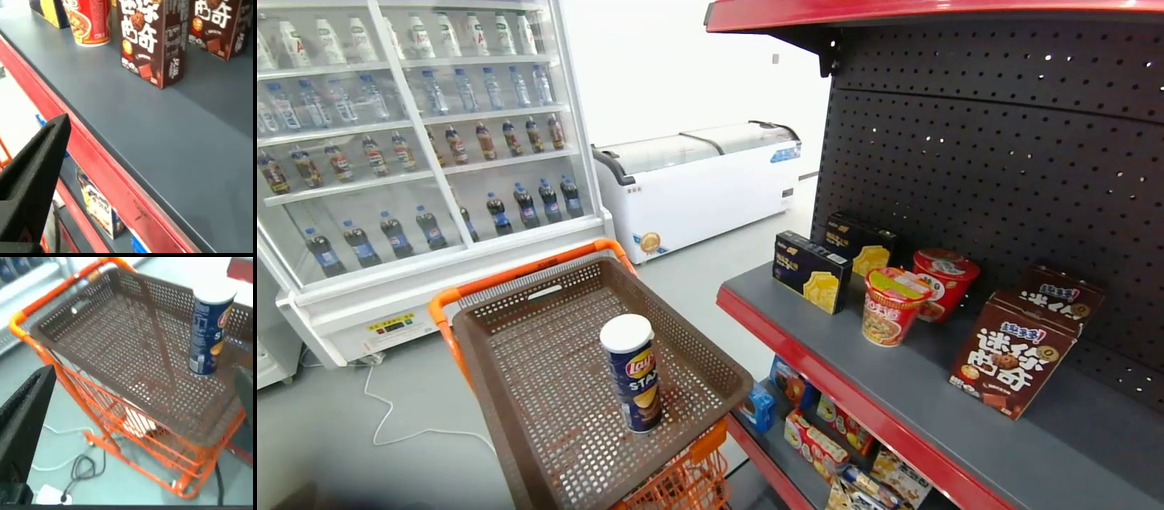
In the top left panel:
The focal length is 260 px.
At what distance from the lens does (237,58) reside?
398mm

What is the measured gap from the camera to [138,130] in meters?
0.295

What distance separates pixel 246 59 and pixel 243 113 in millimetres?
137

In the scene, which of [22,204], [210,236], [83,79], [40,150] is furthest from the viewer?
[83,79]

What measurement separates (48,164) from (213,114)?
24.8 cm

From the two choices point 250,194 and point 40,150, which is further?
point 250,194

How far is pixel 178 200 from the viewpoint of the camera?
0.227m

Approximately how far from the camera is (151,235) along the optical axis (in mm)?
228

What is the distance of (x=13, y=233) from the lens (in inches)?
2.95

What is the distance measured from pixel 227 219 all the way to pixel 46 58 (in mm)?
355

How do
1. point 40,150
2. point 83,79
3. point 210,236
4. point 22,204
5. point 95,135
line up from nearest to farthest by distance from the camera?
1. point 22,204
2. point 40,150
3. point 210,236
4. point 95,135
5. point 83,79

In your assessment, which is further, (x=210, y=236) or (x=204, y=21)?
(x=204, y=21)

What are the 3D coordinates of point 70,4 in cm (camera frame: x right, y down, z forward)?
(-8.2, -18.4, 40.7)

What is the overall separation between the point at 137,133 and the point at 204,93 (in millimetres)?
114

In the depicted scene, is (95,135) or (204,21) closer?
(95,135)

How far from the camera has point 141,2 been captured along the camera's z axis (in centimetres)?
29.7

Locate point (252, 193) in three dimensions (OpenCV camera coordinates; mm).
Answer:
(114, 61, 225)

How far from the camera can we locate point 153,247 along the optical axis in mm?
229

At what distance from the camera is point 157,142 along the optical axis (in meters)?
0.280

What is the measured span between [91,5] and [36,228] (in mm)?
381

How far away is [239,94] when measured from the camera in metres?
0.330

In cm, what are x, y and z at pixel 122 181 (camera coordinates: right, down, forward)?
(-0.3, 5.3, 25.5)

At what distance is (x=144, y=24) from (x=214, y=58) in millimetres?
148
